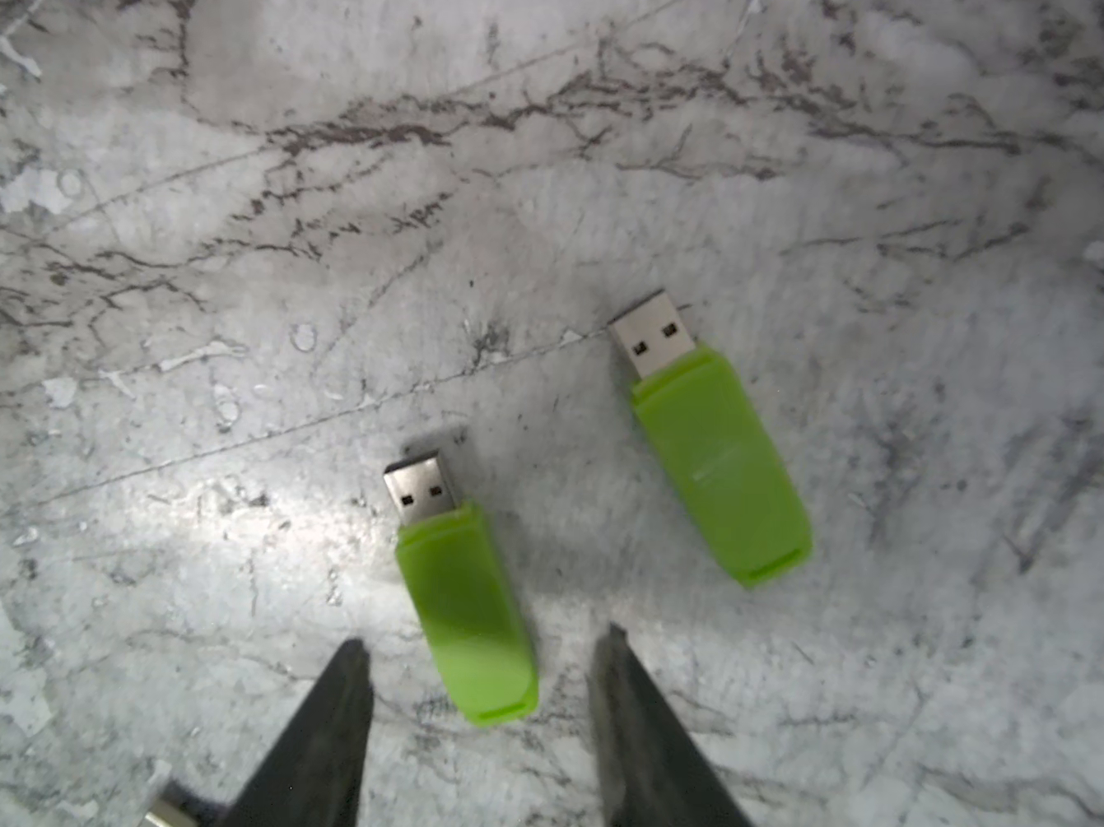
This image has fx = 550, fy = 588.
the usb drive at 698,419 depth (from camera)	10.3 centimeters
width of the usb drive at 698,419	1.9 centimeters
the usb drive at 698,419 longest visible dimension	5.6 centimeters
